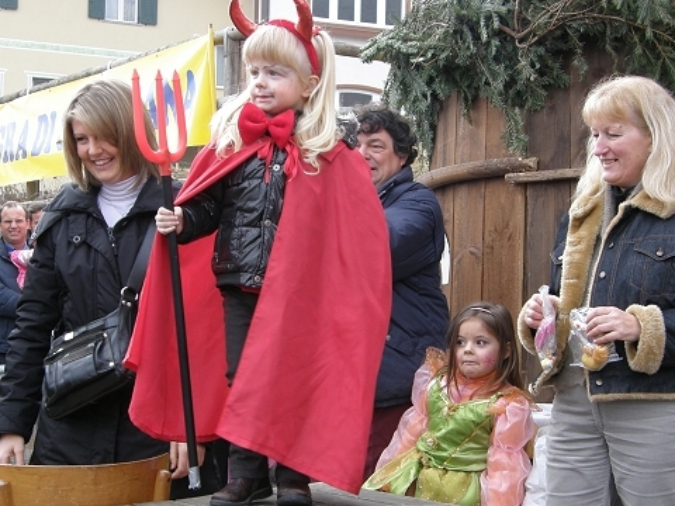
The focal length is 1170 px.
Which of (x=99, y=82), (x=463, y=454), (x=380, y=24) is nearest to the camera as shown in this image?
(x=99, y=82)

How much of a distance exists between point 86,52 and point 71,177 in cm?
2874

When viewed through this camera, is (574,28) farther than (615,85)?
Yes

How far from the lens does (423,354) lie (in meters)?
4.42

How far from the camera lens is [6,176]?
9672mm

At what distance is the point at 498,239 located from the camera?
520 cm

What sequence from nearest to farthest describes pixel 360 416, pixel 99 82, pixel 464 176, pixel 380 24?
pixel 360 416
pixel 99 82
pixel 464 176
pixel 380 24

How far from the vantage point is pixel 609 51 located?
15.8 ft

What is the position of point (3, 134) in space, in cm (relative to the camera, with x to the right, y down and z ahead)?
(-280, -99, 978)

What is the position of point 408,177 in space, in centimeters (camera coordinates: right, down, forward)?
(28, -30, 464)

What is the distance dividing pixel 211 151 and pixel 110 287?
54 cm

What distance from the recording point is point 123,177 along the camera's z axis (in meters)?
3.45

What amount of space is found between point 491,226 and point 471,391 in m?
1.07

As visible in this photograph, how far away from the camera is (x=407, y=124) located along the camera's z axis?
15.3 feet

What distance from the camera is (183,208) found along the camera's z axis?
9.87 feet

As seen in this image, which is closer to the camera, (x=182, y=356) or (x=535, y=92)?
(x=182, y=356)

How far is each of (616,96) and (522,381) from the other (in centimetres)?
156

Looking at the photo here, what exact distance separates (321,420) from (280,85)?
881 mm

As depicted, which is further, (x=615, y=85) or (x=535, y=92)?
(x=535, y=92)

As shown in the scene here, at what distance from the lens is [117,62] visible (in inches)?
310

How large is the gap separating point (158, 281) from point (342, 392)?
0.57 metres

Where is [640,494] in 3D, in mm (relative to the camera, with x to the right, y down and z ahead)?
(827, 658, 3196)

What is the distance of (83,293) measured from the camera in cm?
338
